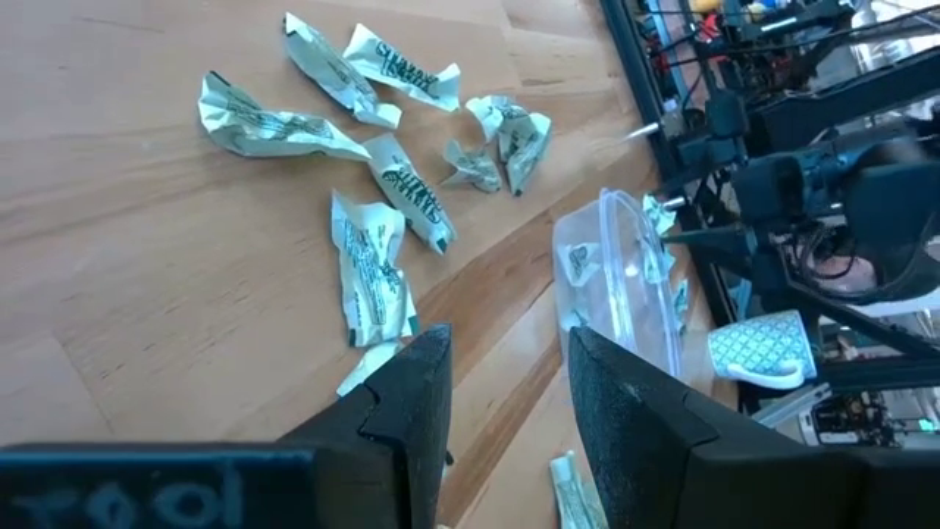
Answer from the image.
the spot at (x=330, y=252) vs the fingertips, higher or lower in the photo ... higher
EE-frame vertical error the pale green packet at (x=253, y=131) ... 45 millimeters up
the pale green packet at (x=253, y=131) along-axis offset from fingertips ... 64 millimeters
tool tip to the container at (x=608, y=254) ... 193 millimeters
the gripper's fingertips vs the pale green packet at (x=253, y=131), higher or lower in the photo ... lower
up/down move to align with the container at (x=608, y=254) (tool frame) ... 34 millimeters down
